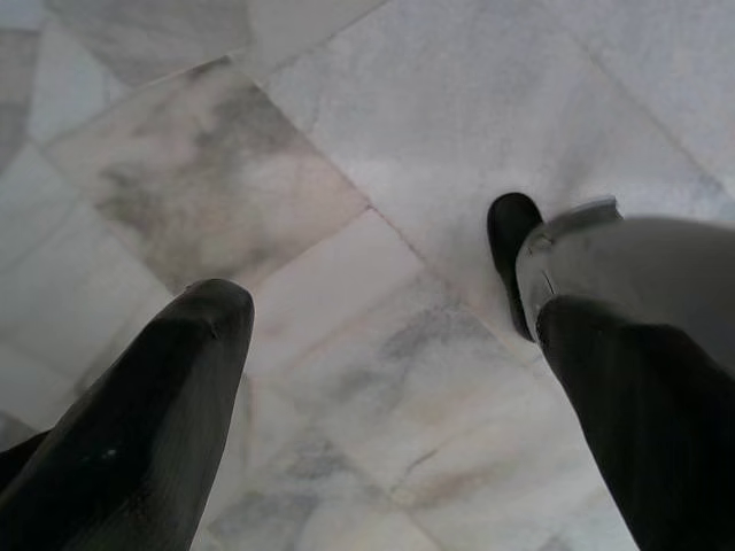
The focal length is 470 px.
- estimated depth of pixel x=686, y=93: 55.9 centimeters
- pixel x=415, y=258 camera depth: 62.1 centimeters
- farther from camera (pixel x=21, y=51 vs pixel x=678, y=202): pixel x=21, y=51
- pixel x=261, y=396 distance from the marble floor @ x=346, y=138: 38.6 centimeters
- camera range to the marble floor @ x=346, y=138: 61.6 centimeters
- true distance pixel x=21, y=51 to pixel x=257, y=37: 37.0 centimeters
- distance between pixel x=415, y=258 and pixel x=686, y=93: 38.4 centimeters
